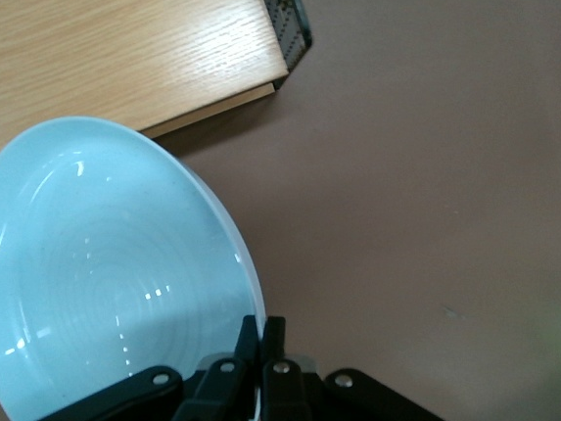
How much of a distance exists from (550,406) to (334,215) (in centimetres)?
44.4

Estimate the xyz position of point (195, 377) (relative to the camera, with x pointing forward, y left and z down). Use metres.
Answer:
(0.121, 0.027, 0.053)

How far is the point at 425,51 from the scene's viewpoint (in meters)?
0.423

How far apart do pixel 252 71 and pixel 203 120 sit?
0.171 meters

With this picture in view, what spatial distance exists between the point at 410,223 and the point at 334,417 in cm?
39.2

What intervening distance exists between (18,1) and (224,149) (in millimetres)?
225

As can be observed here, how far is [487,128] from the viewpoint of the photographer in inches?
17.61

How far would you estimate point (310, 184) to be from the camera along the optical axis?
450mm

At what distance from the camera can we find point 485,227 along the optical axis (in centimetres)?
47.7

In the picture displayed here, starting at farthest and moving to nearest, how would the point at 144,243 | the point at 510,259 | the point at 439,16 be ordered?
the point at 510,259 > the point at 439,16 > the point at 144,243

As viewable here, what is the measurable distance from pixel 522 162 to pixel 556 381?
0.333 meters

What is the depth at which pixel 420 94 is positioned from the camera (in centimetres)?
43.3

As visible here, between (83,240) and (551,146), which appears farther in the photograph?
(551,146)

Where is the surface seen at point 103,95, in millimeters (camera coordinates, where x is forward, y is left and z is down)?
(264, 123, -80)

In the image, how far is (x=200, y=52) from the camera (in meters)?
0.263

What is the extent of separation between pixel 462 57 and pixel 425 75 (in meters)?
0.049

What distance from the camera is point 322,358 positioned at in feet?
1.651

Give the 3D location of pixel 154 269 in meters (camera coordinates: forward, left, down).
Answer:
(0.172, 0.057, 0.026)

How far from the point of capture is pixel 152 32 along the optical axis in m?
0.257

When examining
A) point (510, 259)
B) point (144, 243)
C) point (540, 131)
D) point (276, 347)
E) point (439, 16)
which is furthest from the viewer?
point (510, 259)

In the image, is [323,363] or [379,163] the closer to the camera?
[379,163]

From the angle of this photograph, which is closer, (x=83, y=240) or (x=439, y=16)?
(x=83, y=240)

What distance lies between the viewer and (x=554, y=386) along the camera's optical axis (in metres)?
0.539
